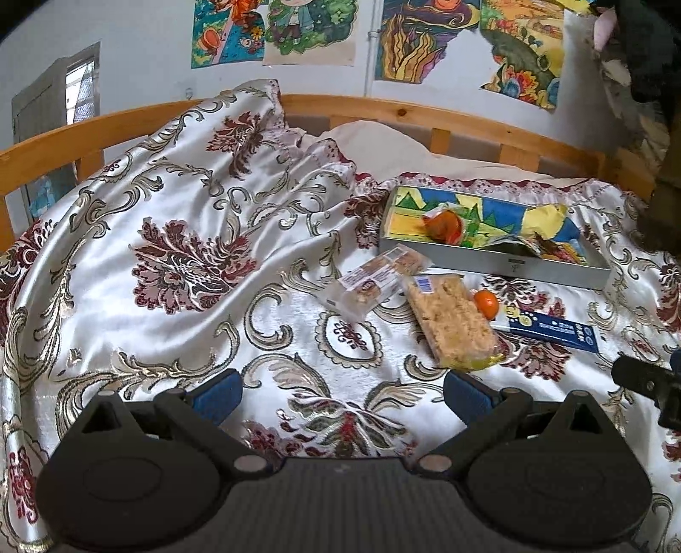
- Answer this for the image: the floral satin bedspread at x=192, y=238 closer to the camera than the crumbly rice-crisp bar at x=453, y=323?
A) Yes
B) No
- B)
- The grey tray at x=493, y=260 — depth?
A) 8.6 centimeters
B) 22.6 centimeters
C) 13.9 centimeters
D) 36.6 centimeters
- D)
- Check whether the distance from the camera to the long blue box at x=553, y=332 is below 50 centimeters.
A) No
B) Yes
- B)
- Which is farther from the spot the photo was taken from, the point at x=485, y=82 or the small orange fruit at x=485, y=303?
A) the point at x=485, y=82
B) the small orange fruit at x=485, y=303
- A)
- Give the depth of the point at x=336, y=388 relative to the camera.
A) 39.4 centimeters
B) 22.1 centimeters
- B)
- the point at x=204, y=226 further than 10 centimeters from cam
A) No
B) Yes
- B)
